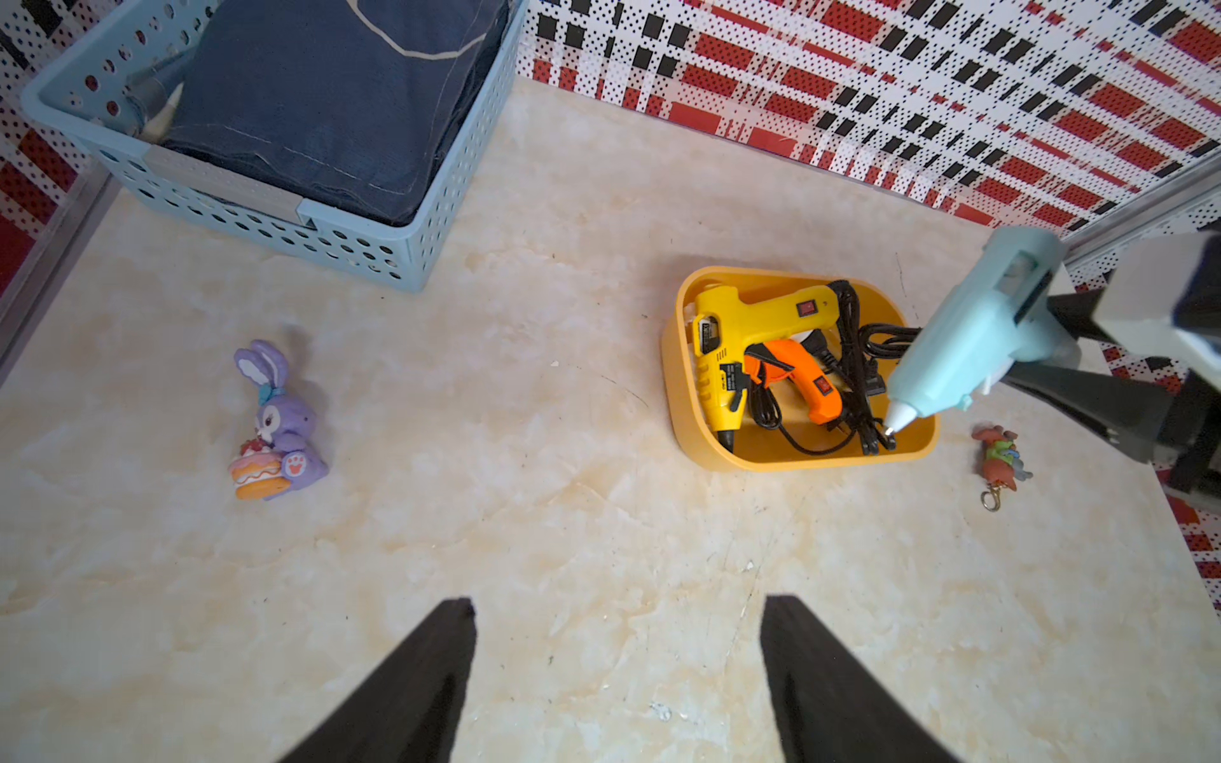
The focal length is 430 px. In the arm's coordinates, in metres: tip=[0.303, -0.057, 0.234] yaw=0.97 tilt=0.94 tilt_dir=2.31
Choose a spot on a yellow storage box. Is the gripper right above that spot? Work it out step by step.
Yellow storage box: pixel (671, 383)
Where the gripper would land: (516, 598)
Gap right in the picture ≈ 0.110 m
Gap up in the picture ≈ 0.149 m
Picture right, in the arm's axes = (cos(yaw), sin(yaw)) = (cos(0.97), sin(0.97)) = (0.565, 0.825)
Picture up, in the arm's axes = (-sin(yaw), cos(yaw)) = (-0.825, 0.565)
Move = gap right * picture right + gap up * picture up = 0.110 * (0.565, 0.825) + 0.149 * (-0.825, 0.565) = (-0.061, 0.175) m
Goal = tip + move = (0.303, -0.057) + (-0.061, 0.175) = (0.242, 0.118) m
Length of the move = sqrt((-0.061)^2 + 0.175^2) = 0.185 m
Lined up (within 0.02 m)? 0.185 >= 0.02, so no
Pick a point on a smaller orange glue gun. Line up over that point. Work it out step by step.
Smaller orange glue gun: pixel (800, 377)
Where the gripper would land: (516, 598)
Gap right in the picture ≈ 0.222 m
Gap up in the picture ≈ 0.161 m
Picture right, in the arm's axes = (cos(yaw), sin(yaw)) = (cos(0.97), sin(0.97)) = (0.565, 0.825)
Picture up, in the arm's axes = (-sin(yaw), cos(yaw)) = (-0.825, 0.565)
Move = gap right * picture right + gap up * picture up = 0.222 * (0.565, 0.825) + 0.161 * (-0.825, 0.565) = (-0.007, 0.274) m
Goal = tip + move = (0.303, -0.057) + (-0.007, 0.274) = (0.296, 0.217) m
Length of the move = sqrt((-0.007)^2 + 0.274^2) = 0.274 m
Lined up already (within 0.02 m)? 0.274 >= 0.02, so no
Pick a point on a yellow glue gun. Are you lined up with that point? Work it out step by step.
Yellow glue gun: pixel (760, 310)
Where the gripper would land: (516, 598)
Gap right in the picture ≈ 0.160 m
Gap up in the picture ≈ 0.189 m
Picture right, in the arm's axes = (cos(yaw), sin(yaw)) = (cos(0.97), sin(0.97)) = (0.565, 0.825)
Picture up, in the arm's axes = (-sin(yaw), cos(yaw)) = (-0.825, 0.565)
Move = gap right * picture right + gap up * picture up = 0.160 * (0.565, 0.825) + 0.189 * (-0.825, 0.565) = (-0.066, 0.239) m
Goal = tip + move = (0.303, -0.057) + (-0.066, 0.239) = (0.237, 0.182) m
Length of the move = sqrt((-0.066)^2 + 0.239^2) = 0.248 m
Lined up (within 0.02 m)? 0.248 >= 0.02, so no
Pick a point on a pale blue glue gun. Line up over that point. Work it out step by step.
Pale blue glue gun: pixel (978, 331)
Where the gripper would land: (516, 598)
Gap right in the picture ≈ 0.176 m
Gap up in the picture ≈ 0.105 m
Picture right, in the arm's axes = (cos(yaw), sin(yaw)) = (cos(0.97), sin(0.97)) = (0.565, 0.825)
Picture up, in the arm's axes = (-sin(yaw), cos(yaw)) = (-0.825, 0.565)
Move = gap right * picture right + gap up * picture up = 0.176 * (0.565, 0.825) + 0.105 * (-0.825, 0.565) = (0.013, 0.205) m
Goal = tip + move = (0.303, -0.057) + (0.013, 0.205) = (0.316, 0.148) m
Length of the move = sqrt(0.013^2 + 0.205^2) = 0.205 m
Lined up already (within 0.02 m)? 0.205 >= 0.02, so no
